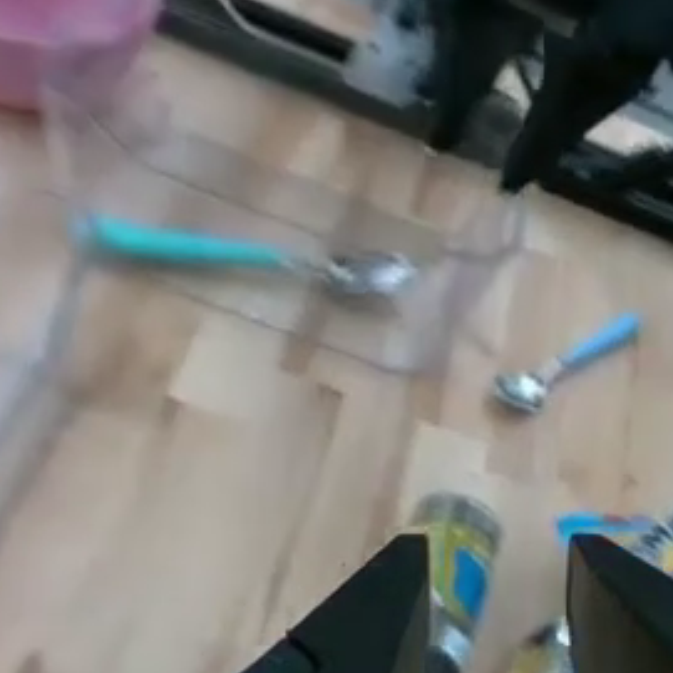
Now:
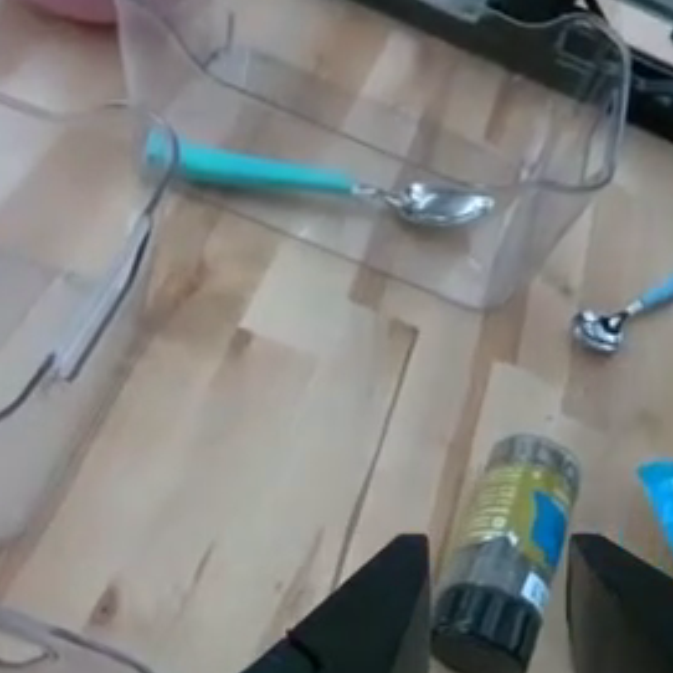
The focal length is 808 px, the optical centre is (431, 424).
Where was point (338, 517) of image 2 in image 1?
[262, 580]
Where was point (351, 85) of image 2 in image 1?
[279, 164]
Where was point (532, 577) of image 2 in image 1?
[452, 631]
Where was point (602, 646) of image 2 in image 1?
on the gripper
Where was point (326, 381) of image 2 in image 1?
[253, 446]
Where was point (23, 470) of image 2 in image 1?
out of view
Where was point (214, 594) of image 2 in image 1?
[138, 659]
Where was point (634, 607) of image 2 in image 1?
on the gripper
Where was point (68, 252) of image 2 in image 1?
out of view
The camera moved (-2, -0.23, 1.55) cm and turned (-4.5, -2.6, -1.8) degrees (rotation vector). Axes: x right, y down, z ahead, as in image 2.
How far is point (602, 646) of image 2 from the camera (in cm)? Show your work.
Same point in image 1: it moves with the camera, so can't triangulate
Depth by eye ≈ 8.9 cm
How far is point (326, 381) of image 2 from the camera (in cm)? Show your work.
Same point in image 1: (253, 446)
Lens distortion: small
Without the rotation = (253, 446) rotated by (4.5, 2.6, 1.8) degrees = (291, 378)
Shift in x = 291 - 326 = -35 px
Pixels from centre = 291 - 431 = -140 px
Depth = (focal length · move right - pixels from centre · move ahead) / shift = (808 · (-2) - (-140) · 1.55) / (-35) = (-1616 - (-217)) / (-35) = -1399 / (-35) = 40.0 cm
